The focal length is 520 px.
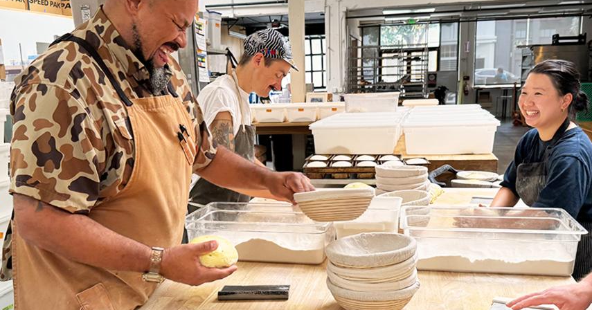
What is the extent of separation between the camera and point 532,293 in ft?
4.53

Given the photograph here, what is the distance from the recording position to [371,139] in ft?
13.8

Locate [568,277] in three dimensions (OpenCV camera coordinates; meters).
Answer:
(0.85, 0.38, 1.66)

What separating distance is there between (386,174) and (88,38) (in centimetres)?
144

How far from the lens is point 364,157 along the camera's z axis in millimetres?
3865

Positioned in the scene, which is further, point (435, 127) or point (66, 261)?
point (435, 127)

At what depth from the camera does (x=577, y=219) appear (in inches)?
91.0

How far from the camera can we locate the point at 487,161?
13.4 feet

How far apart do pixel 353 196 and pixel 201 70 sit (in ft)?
7.79

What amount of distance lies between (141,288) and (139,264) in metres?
0.25

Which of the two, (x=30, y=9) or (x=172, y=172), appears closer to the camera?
(x=172, y=172)

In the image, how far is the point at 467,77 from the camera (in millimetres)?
17933

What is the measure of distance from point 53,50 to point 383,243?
1.03 m

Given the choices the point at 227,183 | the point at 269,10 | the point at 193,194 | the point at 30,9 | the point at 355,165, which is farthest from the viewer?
the point at 269,10

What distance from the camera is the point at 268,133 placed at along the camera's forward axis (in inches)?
248

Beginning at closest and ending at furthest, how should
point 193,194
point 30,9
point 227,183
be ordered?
point 227,183 < point 193,194 < point 30,9

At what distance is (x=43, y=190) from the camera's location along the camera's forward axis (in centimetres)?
122

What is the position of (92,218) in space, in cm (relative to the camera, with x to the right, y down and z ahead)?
(-55, 17, 139)

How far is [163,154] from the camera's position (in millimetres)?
1484

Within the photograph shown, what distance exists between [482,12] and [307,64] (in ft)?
21.0

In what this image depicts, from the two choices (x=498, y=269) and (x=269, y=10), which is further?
(x=269, y=10)

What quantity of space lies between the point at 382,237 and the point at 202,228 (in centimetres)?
73

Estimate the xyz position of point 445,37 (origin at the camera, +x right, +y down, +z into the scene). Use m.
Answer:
(5.09, -4.02, 18.22)
